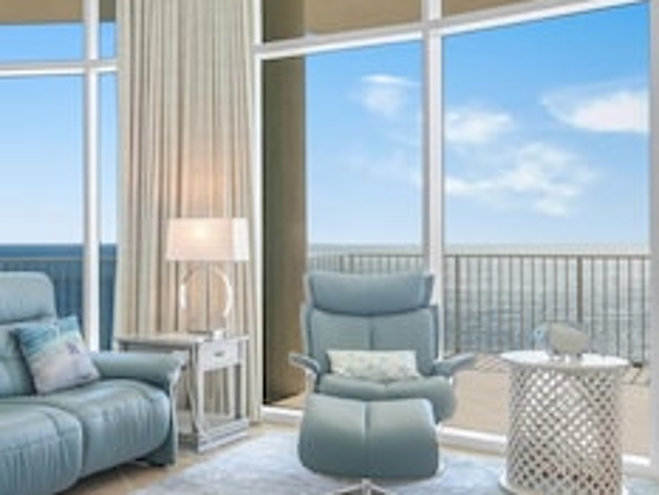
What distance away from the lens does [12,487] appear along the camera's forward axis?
10.4ft

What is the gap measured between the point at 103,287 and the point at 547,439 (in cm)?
298

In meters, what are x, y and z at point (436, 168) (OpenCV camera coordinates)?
(0.53, -0.43, 4.98)

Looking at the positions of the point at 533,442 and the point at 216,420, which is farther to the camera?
the point at 216,420

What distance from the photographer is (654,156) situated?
14.5 feet

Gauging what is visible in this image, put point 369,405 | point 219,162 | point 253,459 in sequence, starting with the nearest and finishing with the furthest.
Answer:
point 369,405, point 253,459, point 219,162

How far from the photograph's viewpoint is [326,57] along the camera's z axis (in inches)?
218

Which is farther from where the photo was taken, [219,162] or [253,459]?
[219,162]

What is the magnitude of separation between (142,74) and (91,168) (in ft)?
2.45

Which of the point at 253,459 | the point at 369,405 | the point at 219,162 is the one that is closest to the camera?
the point at 369,405

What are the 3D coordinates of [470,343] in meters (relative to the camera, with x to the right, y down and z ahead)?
(0.87, 0.63, 6.21)

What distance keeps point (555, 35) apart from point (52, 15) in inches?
123

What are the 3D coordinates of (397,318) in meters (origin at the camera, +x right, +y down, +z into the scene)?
(0.30, 0.34, 4.55)

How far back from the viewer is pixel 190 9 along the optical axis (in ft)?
17.3

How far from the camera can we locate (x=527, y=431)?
4.04 metres

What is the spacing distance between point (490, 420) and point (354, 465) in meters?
2.24

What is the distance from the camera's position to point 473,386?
6126 mm

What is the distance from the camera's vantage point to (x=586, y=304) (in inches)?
245

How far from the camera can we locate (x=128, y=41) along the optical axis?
5367 mm

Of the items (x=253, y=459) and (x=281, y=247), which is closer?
(x=253, y=459)

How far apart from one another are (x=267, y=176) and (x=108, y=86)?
1.20 meters

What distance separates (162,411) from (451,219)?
77.0 inches

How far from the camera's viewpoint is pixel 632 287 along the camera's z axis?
237 inches
